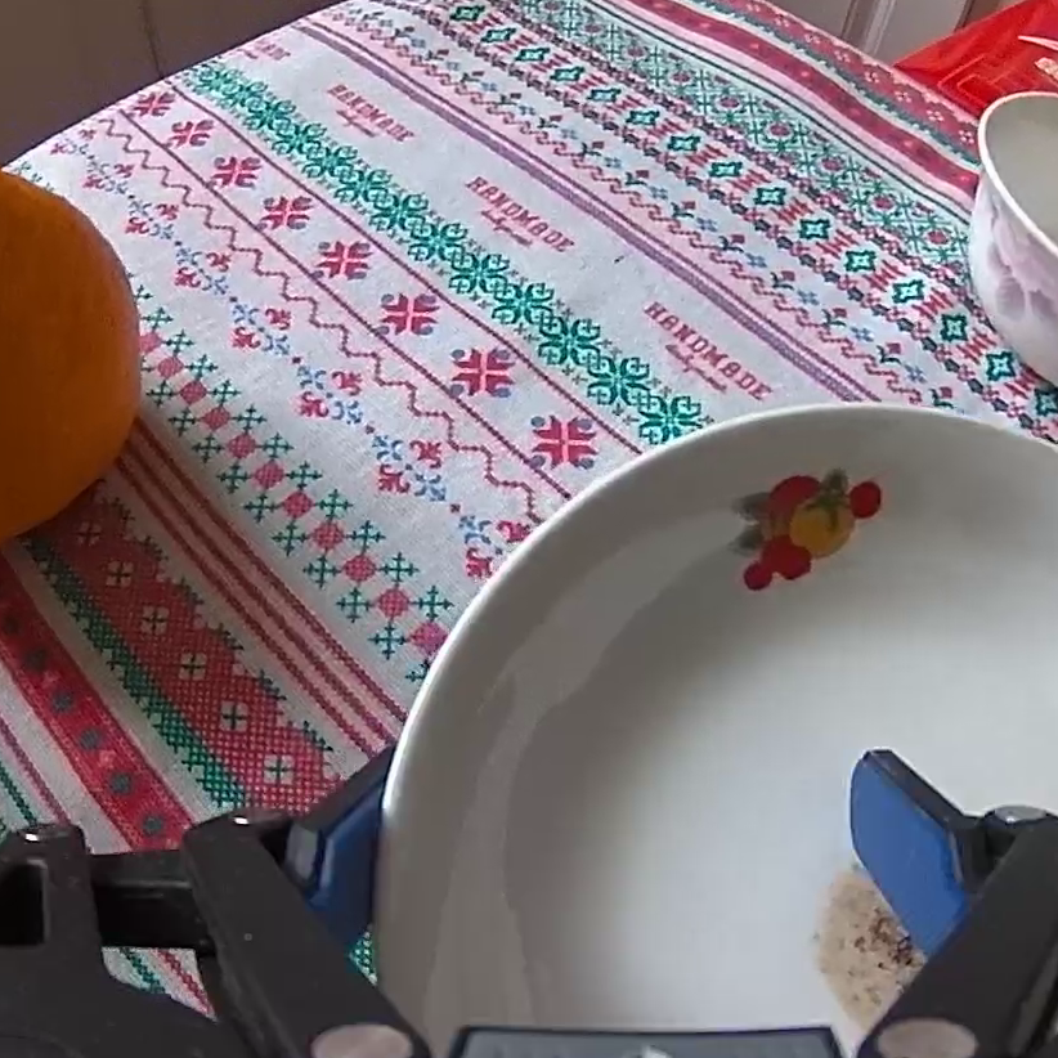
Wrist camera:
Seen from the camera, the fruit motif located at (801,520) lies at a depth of 16.9 centimetres.
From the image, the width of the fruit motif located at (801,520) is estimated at 1.6 centimetres.
